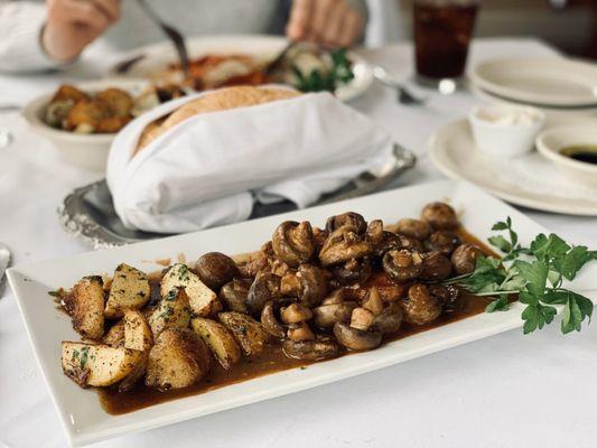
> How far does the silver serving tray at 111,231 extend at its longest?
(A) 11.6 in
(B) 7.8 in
(A)
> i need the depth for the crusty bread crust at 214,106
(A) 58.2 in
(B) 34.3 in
(B)
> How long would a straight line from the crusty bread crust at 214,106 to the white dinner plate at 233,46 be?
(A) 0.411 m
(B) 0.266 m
(A)
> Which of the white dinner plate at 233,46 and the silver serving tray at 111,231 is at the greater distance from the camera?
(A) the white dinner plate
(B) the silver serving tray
(A)
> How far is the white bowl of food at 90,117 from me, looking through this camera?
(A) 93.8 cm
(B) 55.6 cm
(A)
